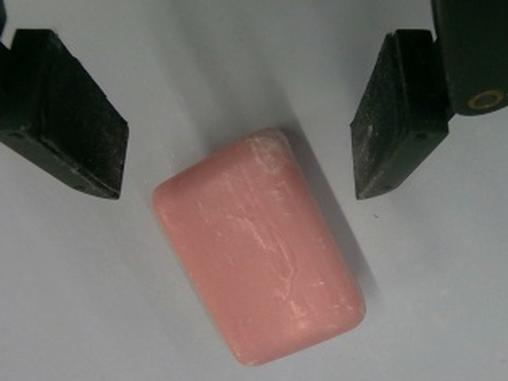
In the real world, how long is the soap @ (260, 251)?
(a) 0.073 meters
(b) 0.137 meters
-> a
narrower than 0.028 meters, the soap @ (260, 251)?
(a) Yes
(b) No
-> b
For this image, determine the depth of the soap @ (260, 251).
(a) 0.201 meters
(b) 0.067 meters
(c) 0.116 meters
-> c
